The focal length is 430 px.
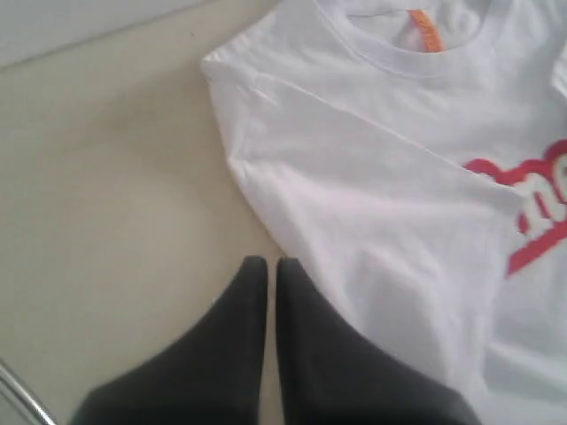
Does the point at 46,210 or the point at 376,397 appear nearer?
the point at 376,397

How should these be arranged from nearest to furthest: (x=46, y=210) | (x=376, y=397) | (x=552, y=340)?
(x=376, y=397)
(x=46, y=210)
(x=552, y=340)

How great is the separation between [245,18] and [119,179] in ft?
0.452

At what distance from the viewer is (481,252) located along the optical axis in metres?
0.302

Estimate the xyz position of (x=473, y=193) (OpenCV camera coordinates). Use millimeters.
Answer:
(137, 1, 313)

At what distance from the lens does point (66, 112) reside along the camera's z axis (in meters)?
0.249

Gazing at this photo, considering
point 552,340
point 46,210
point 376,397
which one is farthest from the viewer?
point 552,340

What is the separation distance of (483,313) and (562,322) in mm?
75

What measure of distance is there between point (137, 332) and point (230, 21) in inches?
7.93

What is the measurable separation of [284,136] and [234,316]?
0.205 m

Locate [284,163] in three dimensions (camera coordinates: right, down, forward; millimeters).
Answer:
(2, -18, 272)

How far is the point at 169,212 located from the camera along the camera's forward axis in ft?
0.823

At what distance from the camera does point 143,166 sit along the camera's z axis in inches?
9.97

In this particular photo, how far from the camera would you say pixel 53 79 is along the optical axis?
25.2cm

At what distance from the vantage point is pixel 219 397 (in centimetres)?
5.3

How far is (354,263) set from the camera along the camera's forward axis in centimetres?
26.5

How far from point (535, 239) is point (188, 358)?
32.6 centimetres

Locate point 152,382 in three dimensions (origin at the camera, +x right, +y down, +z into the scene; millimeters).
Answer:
(-17, 25, 57)

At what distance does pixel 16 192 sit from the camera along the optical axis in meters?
0.232

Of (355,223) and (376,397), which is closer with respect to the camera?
(376,397)

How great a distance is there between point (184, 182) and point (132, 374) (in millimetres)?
203

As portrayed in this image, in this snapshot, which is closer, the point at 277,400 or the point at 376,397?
the point at 376,397

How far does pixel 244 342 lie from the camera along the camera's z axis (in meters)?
0.072
